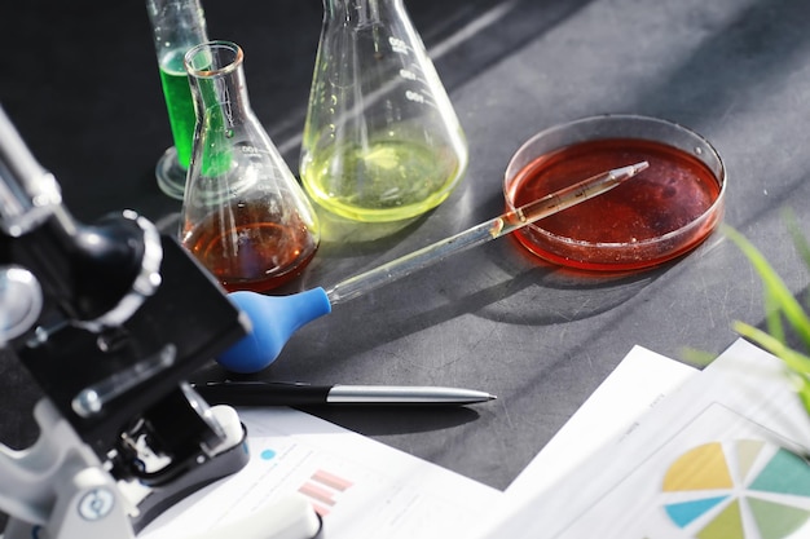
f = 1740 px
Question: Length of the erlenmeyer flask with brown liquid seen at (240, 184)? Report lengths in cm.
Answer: About 10.5 cm.

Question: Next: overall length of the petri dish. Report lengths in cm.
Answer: About 9.4 cm.

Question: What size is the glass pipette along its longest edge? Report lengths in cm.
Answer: About 18.8 cm.

